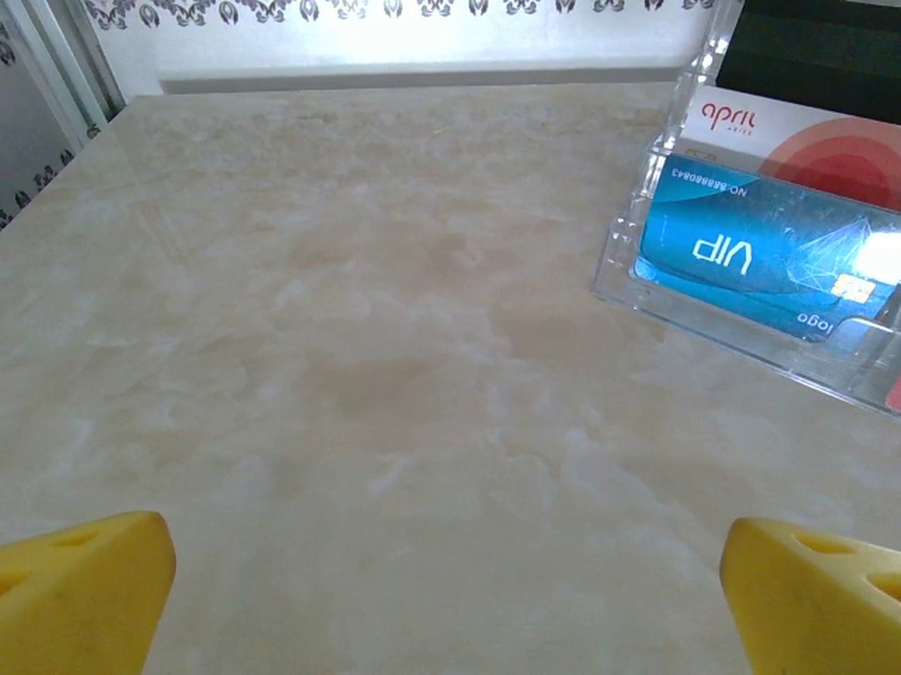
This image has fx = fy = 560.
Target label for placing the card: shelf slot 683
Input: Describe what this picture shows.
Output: A clear plastic holder with several cards sits at the right of a beige marbled surface, with two yellow gripper fingers in the foreground and a white patterned wall behind.
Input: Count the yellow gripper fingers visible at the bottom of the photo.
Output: Two yellow fingers.
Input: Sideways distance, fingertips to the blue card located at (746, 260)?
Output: Right: 11.3 cm.
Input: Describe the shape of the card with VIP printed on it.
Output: It is a flat rectangle with rounded corners.
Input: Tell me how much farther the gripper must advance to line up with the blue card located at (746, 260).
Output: 13.1 cm.
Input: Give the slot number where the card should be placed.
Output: Slot 683
